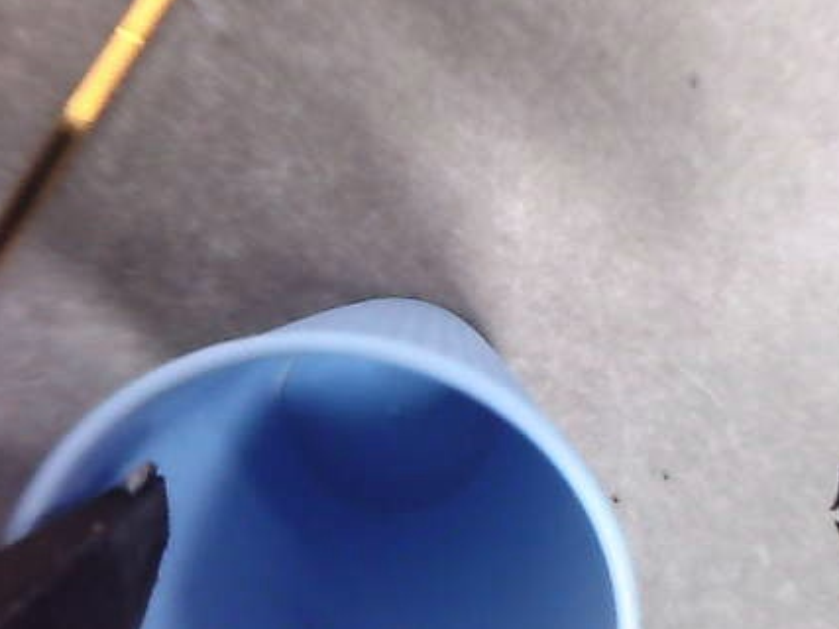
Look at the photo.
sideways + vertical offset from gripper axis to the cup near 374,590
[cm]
Left 2.9 centimeters; down 5.8 centimeters
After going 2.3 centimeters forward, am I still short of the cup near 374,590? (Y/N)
Y
